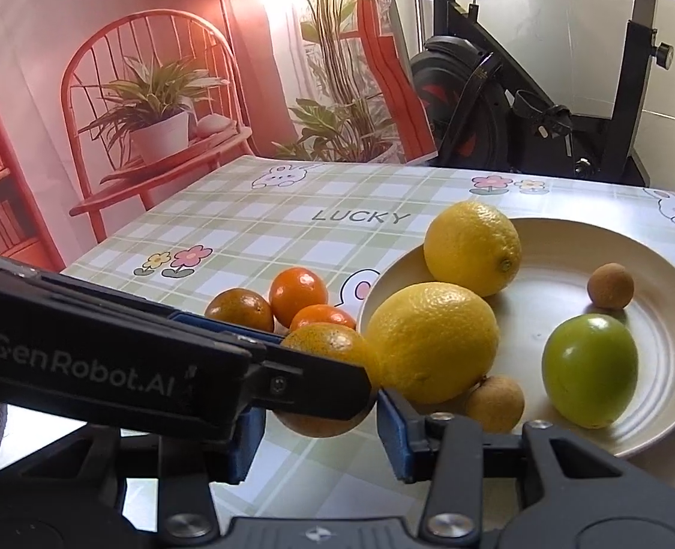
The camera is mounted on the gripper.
Query: Please report the distance between the lens and the spot at (x=164, y=370).
[1] 2.4 centimeters
[2] 1.4 centimeters
[3] 4.1 centimeters
[4] 6.8 centimeters
Result: 4
Query: What depth does the camera see the spot at (x=159, y=173) at?
[1] 50.8 centimeters
[2] 90.1 centimeters
[3] 160.0 centimeters
[4] 283.9 centimeters
Result: 2
Query: What's the depth of the spot at (x=15, y=204) in this frame?
[1] 73.7 centimeters
[2] 114.1 centimeters
Result: 1
Query: As seen in the photo, which lies farther from the camera: the spot at (x=546, y=41) or the spot at (x=597, y=442)?
[1] the spot at (x=546, y=41)
[2] the spot at (x=597, y=442)
Result: 1
Query: Please estimate how far the spot at (x=15, y=204) lies from the spot at (x=413, y=97).
[1] 103.3 centimeters
[2] 36.4 centimeters
[3] 73.0 centimeters
[4] 51.6 centimeters
Result: 1
Query: If I drew a straight line from the spot at (x=597, y=442) to the spot at (x=590, y=545), how long would it be?
[1] 14.0 centimeters
[2] 41.0 centimeters
[3] 24.0 centimeters
[4] 70.0 centimeters
Result: 1
